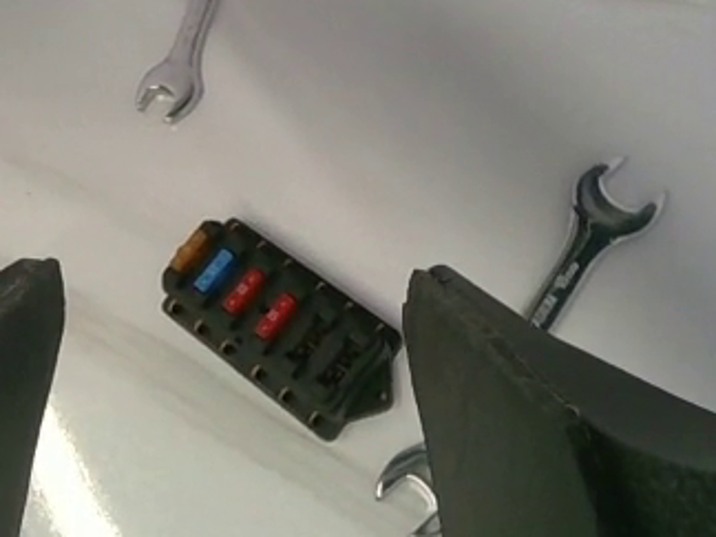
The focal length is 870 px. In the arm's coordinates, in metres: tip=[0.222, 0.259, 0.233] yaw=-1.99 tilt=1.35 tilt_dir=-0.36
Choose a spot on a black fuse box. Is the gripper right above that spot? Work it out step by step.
Black fuse box: pixel (279, 323)
Where the gripper would land: (382, 463)
Error right in the image ≈ -0.033 m
Error up in the image ≈ 0.049 m
Image right, in the arm's axes = (cos(yaw), sin(yaw)) = (cos(-1.99), sin(-1.99)) = (-0.407, -0.913)
Image up, in the arm's axes = (-sin(yaw), cos(yaw)) = (0.913, -0.407)
Move = error right × image right + error up × image up = -0.033 × (-0.407, -0.913) + 0.049 × (0.913, -0.407) = (0.058, 0.010) m
Goal = tip + move = (0.222, 0.259) + (0.058, 0.010) = (0.280, 0.269) m
Distance to move = √(0.058² + 0.010²) = 0.059 m
Lined up (within 0.02 m)? 0.059 ≥ 0.02, so no
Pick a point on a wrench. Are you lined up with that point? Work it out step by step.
Wrench: pixel (177, 80)
Where the gripper would land: (382, 463)
Error right in the image ≈ -0.088 m
Error up in the image ≈ 0.185 m
Image right, in the arm's axes = (cos(yaw), sin(yaw)) = (cos(-1.99), sin(-1.99)) = (-0.407, -0.913)
Image up, in the arm's axes = (-sin(yaw), cos(yaw)) = (0.913, -0.407)
Move = error right × image right + error up × image up = -0.088 × (-0.407, -0.913) + 0.185 × (0.913, -0.407) = (0.205, 0.005) m
Goal = tip + move = (0.222, 0.259) + (0.205, 0.005) = (0.427, 0.264) m
Distance to move = √(0.205² + 0.005²) = 0.205 m
Lined up (within 0.02 m)? 0.205 ≥ 0.02, so no
